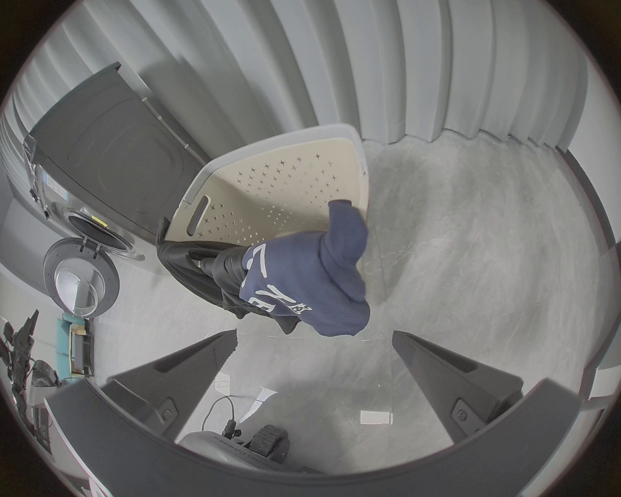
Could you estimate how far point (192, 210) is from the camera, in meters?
approximately 0.340 meters

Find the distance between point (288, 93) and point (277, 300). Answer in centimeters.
approximately 69.7 centimeters

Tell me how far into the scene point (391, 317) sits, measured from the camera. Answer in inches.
approximately 15.9 inches

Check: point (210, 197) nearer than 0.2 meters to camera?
nope

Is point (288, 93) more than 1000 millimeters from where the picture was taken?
nope

